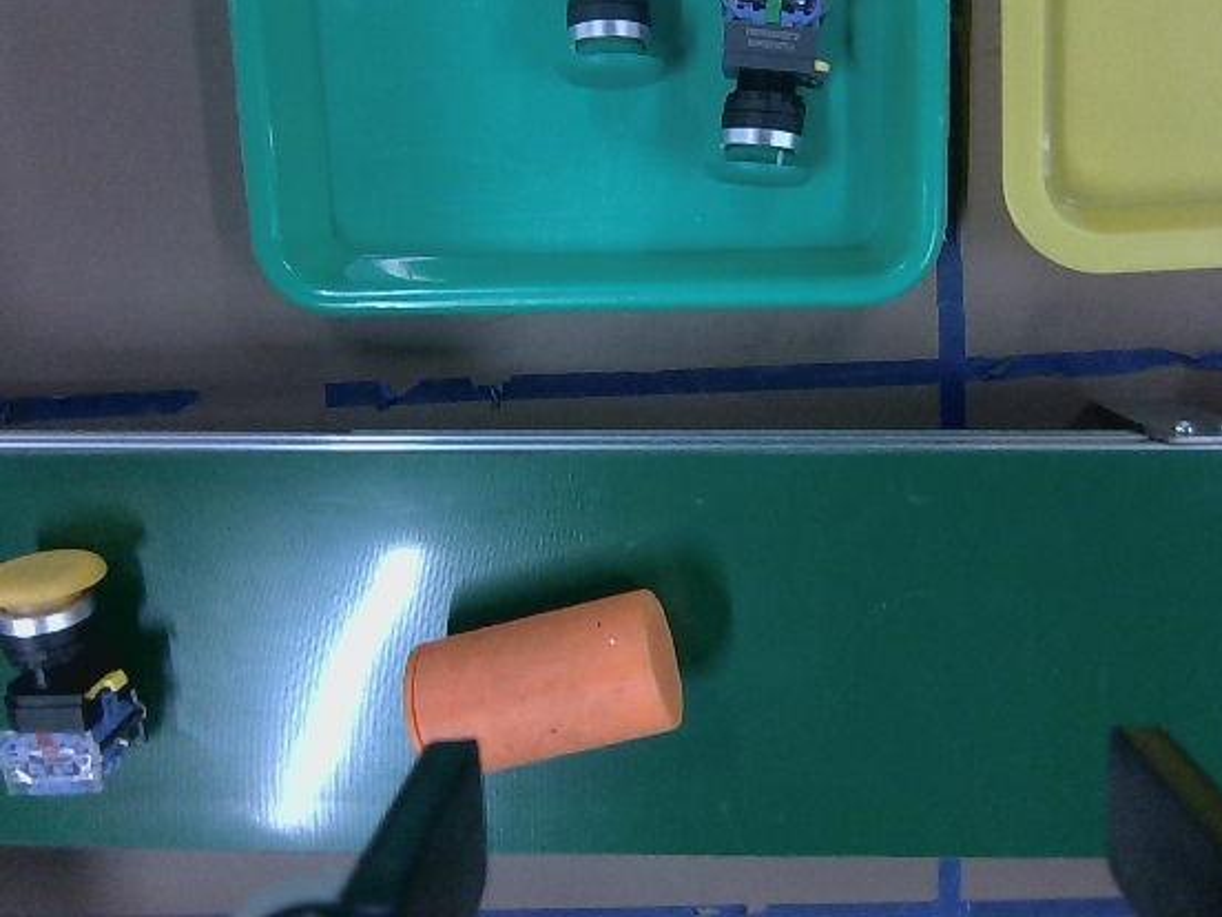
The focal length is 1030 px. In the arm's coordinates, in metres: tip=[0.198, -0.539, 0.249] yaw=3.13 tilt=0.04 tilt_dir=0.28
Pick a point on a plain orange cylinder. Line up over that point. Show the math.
Plain orange cylinder: at (578, 678)
Going straight down, the gripper lands at: (768, 492)
Gap right in the image ≈ -0.060 m
Gap up in the image ≈ -0.052 m
Image right, in the arm's axes = (cos(yaw), sin(yaw)) = (cos(3.13), sin(3.13)) = (-1.000, 0.012)
Image up, in the arm's axes = (-sin(yaw), cos(yaw)) = (-0.012, -1.000)
Move = gap right × image right + gap up × image up = -0.060 × (-1.000, 0.012) + (-0.052) × (-0.012, -1.000) = (0.061, 0.051) m
New position = tip + move = (0.198, -0.539) + (0.061, 0.051) = (0.259, -0.488) m
Distance to move = √(0.061² + 0.051²) = 0.080 m
Already lined up (within 0.02 m)? 0.080 ≥ 0.02, so no
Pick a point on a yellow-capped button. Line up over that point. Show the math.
Yellow-capped button: at (40, 583)
Going straight down, the gripper lands at: (768, 492)
Gap right in the image ≈ -0.237 m
Gap up in the image ≈ -0.022 m
Image right, in the arm's axes = (cos(yaw), sin(yaw)) = (cos(3.13), sin(3.13)) = (-1.000, 0.012)
Image up, in the arm's axes = (-sin(yaw), cos(yaw)) = (-0.012, -1.000)
Move = gap right × image right + gap up × image up = -0.237 × (-1.000, 0.012) + (-0.022) × (-0.012, -1.000) = (0.237, 0.019) m
New position = tip + move = (0.198, -0.539) + (0.237, 0.019) = (0.435, -0.520) m
Distance to move = √(0.237² + 0.019²) = 0.238 m
Already lined up (within 0.02 m)? 0.238 ≥ 0.02, so no
